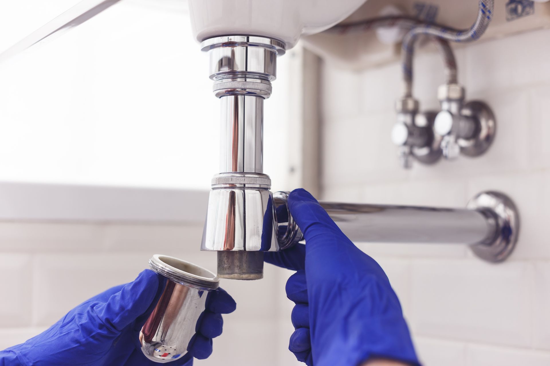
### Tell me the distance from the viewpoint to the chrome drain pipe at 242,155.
24.1 in

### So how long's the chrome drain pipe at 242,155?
7.3 in

